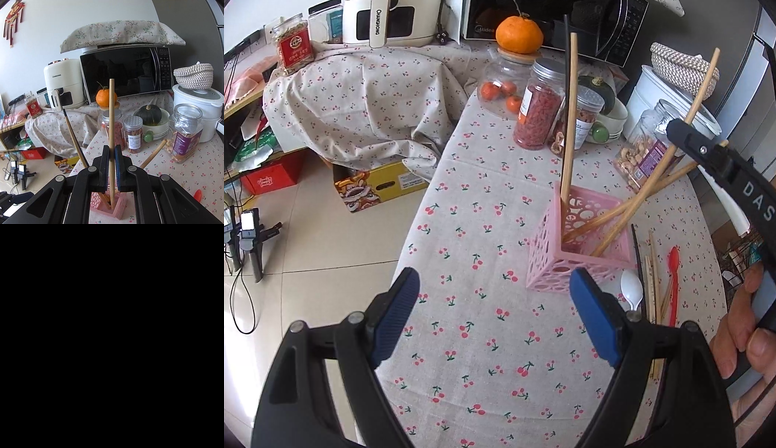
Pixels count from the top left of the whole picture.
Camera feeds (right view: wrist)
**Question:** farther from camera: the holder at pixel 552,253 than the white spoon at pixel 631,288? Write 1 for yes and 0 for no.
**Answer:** 0

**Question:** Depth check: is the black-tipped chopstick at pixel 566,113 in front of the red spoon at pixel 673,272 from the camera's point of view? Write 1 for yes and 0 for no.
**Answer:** 1

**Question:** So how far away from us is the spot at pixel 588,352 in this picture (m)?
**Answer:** 0.213 m

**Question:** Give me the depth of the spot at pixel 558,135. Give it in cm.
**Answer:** 33.8 cm

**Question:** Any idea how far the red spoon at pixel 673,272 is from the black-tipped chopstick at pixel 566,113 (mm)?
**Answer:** 315 mm

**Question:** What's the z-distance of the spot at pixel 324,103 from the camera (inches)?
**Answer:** 13.0 in

